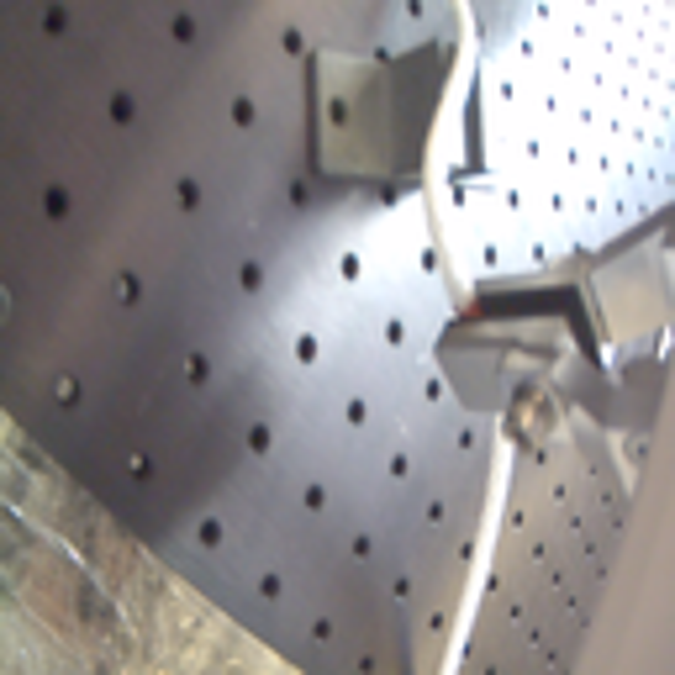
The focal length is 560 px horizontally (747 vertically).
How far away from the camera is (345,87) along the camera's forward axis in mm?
165

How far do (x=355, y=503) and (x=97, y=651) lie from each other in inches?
3.68

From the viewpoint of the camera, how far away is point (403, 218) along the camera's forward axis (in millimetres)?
187

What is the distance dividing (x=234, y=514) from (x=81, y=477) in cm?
4.5

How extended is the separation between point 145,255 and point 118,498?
0.048 meters

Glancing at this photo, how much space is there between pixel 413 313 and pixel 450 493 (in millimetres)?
56

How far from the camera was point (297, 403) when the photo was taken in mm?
165

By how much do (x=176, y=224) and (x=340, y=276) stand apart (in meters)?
0.054

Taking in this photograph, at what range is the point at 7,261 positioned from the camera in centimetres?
11.5

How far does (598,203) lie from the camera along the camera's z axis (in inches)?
10.60

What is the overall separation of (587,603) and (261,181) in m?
0.258

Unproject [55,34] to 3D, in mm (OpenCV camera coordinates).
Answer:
(-73, -59, 120)

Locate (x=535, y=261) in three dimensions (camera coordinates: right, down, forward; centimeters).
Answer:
(8.6, -2.7, 23.7)

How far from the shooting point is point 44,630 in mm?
147

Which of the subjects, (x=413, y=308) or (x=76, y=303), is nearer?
(x=76, y=303)

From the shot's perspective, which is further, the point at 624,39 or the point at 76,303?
the point at 624,39

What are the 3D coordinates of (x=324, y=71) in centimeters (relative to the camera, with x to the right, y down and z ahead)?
(-0.6, -6.1, 16.0)

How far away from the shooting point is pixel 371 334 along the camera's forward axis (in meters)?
0.180

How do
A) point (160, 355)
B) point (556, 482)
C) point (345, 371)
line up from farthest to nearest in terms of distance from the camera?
point (556, 482) → point (345, 371) → point (160, 355)

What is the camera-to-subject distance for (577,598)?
10.93 inches

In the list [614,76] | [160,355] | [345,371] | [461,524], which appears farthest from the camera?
[614,76]

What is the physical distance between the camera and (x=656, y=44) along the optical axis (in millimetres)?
324

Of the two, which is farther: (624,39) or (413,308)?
(624,39)
